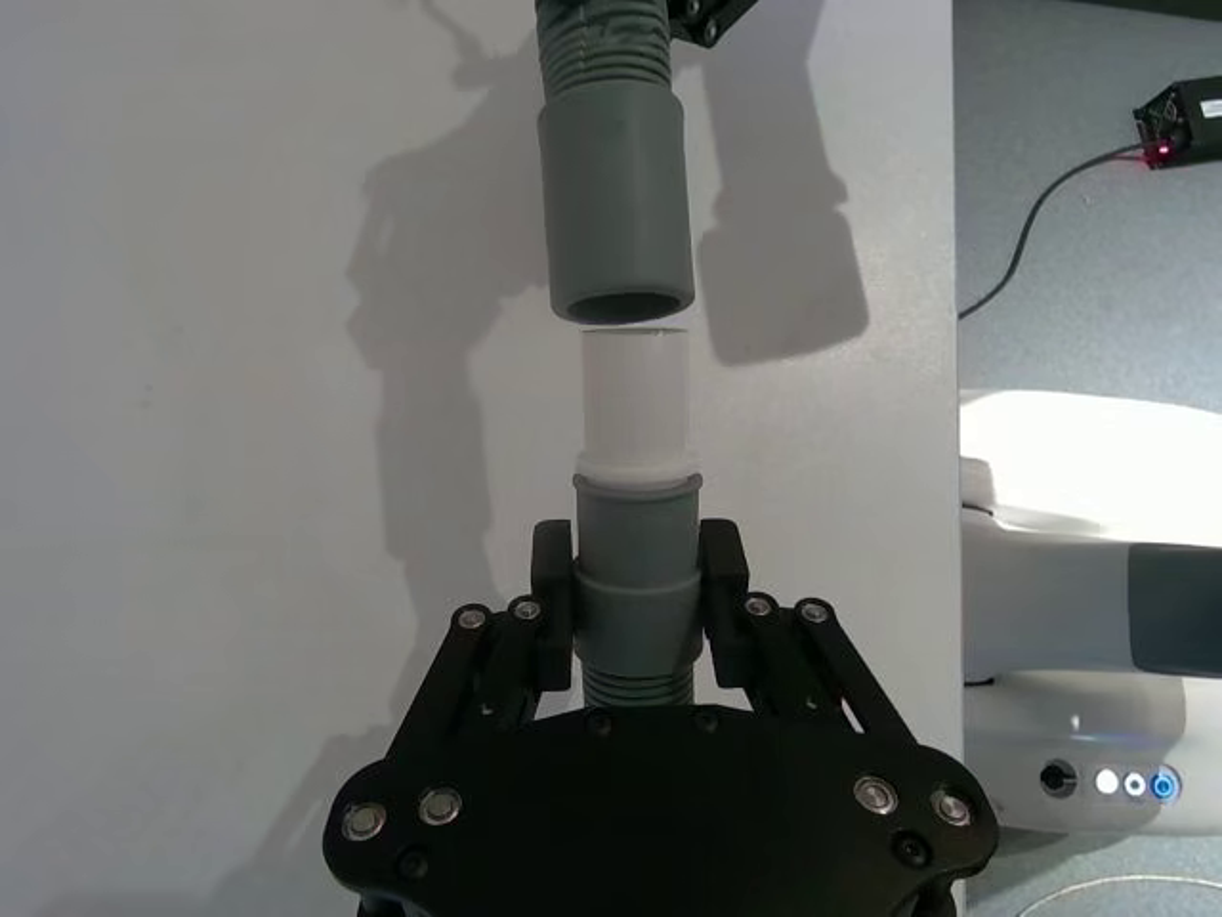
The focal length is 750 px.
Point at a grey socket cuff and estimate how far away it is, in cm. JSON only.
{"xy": [613, 205], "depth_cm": 15.2}
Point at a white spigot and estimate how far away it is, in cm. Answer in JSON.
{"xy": [632, 398], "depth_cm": 15.6}
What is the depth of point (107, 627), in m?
0.199
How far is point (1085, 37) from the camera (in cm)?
121.9
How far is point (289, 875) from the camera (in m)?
0.193
